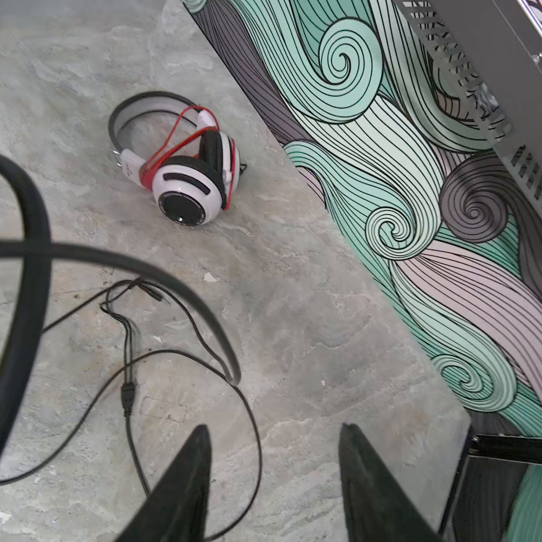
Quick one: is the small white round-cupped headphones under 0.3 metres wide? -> Yes.
